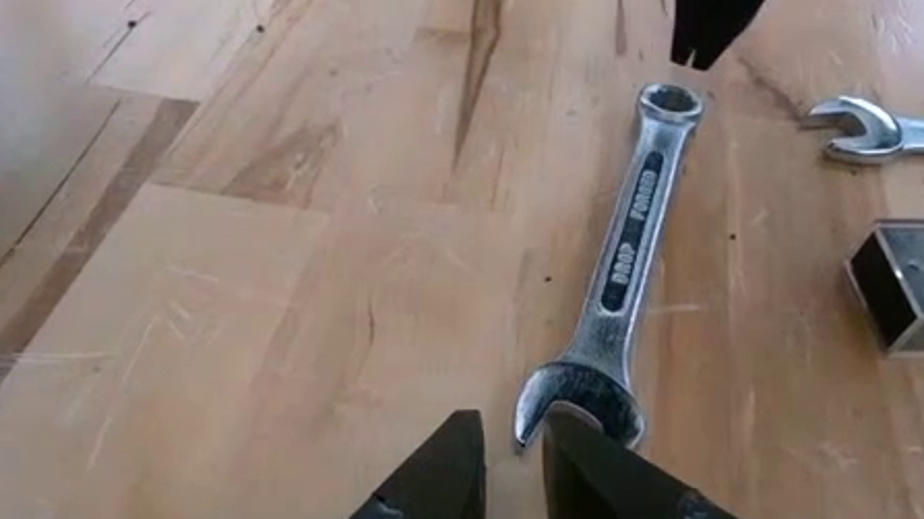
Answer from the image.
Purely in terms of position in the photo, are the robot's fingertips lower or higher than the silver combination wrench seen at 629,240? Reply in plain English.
The robot's fingertips are lower in the photo.
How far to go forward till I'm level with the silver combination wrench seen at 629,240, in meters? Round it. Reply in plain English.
In the gripper's forward direction, the gap from the tips to the silver combination wrench seen at 629,240 measures 0.05 m.
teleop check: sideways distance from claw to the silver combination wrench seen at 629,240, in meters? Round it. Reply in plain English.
Relative to the jaws, the side-to-side position of the silver combination wrench seen at 629,240 is 0.03 m to the right.
